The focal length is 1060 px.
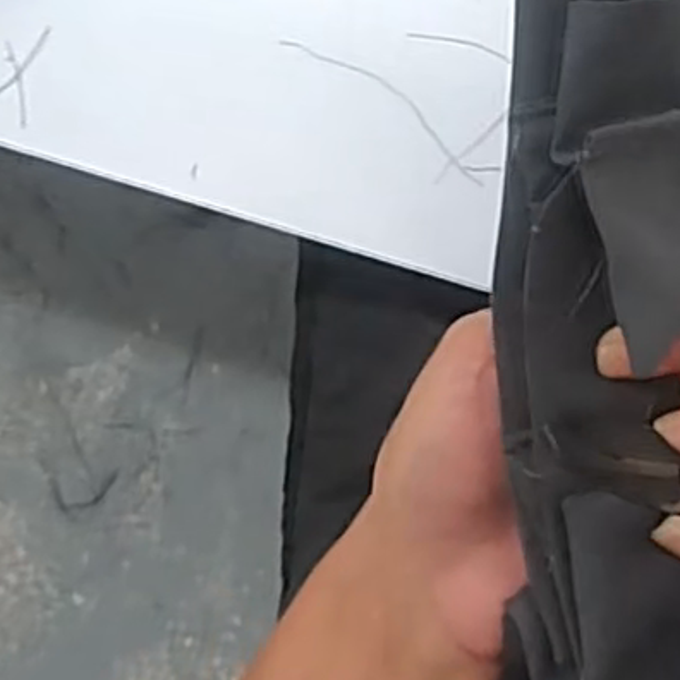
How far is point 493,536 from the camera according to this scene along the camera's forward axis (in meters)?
0.261

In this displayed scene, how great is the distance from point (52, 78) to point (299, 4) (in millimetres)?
93

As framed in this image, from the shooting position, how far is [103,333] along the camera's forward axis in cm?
127.0

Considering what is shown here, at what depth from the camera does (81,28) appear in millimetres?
385

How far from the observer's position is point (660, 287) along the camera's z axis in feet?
0.712

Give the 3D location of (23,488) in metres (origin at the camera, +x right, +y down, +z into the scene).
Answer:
(-0.352, 0.161, 1.329)

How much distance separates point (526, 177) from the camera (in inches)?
8.53

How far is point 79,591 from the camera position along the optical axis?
1.322 m

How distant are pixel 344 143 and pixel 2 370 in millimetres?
1017

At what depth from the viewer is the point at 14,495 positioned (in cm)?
133.1

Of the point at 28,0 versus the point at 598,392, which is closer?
the point at 598,392

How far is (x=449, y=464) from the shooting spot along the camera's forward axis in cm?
25.7

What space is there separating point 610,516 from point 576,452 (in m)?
0.017

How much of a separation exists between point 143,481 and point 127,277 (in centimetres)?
22.9

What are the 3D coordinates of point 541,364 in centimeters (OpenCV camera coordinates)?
(4.6, 0.6, 24.0)

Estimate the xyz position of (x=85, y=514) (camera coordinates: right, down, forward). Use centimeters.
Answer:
(-27.9, 18.9, 130.8)

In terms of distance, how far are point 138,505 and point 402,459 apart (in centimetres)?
106.1

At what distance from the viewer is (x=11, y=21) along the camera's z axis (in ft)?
1.278

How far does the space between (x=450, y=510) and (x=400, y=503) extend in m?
0.012
